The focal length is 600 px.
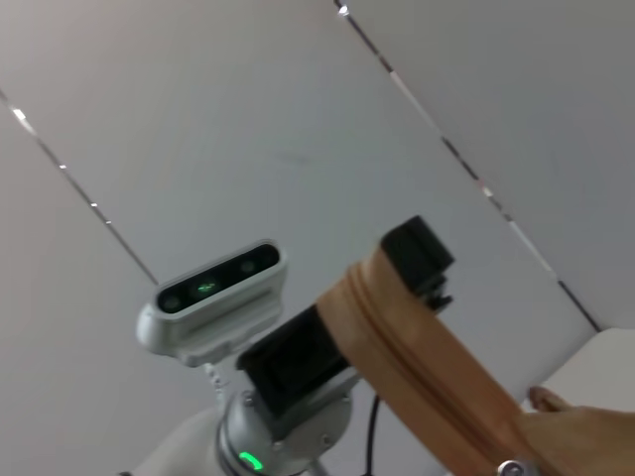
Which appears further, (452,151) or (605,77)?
(452,151)

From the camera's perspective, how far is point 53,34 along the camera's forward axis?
28.51 inches

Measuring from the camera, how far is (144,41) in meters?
0.739

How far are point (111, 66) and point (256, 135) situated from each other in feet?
0.623

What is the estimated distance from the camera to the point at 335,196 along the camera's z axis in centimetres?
76.4

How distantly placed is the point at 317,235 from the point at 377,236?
0.077 meters

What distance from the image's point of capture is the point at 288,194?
0.755 metres

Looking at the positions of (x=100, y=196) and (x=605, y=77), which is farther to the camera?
(x=100, y=196)

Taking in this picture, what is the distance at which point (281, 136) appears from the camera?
0.758 meters

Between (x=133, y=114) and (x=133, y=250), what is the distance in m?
0.165

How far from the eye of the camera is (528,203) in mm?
741

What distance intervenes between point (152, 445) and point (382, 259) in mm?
631

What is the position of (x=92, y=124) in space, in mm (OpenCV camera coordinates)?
(-277, -138, 726)

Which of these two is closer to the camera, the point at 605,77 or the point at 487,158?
the point at 605,77

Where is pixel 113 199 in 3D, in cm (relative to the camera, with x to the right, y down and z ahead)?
(-25.3, -4.7, 72.5)

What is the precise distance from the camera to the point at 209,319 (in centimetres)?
31.7

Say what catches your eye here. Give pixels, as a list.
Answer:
- tan zipper strip [427, 368]

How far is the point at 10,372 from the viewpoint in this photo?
69.9 cm
